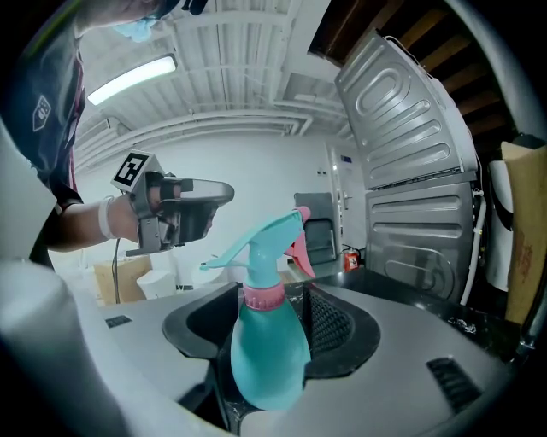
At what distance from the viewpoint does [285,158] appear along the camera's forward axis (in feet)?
6.563

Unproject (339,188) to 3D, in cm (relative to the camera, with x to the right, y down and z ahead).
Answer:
(121.3, -55.0, 212.6)

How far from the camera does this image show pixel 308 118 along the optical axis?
159.7 cm

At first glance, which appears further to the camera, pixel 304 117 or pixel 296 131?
pixel 296 131

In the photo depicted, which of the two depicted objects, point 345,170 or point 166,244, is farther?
point 345,170

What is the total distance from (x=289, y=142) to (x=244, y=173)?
94.8 centimetres

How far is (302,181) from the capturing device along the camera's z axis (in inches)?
80.26

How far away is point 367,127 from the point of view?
500 millimetres

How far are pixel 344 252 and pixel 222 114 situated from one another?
2.150m

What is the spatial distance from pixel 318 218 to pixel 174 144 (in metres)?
2.652

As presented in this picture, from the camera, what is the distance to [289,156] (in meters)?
2.011

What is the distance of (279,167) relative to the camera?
1978 mm

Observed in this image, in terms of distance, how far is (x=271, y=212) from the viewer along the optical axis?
1.942 metres

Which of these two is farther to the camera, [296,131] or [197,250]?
[296,131]

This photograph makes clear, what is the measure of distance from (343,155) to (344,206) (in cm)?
101.4

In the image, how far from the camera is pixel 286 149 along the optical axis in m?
2.006

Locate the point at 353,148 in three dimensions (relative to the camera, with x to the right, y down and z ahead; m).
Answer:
(1.693, -1.476, 2.229)

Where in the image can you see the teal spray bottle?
(261, 350)
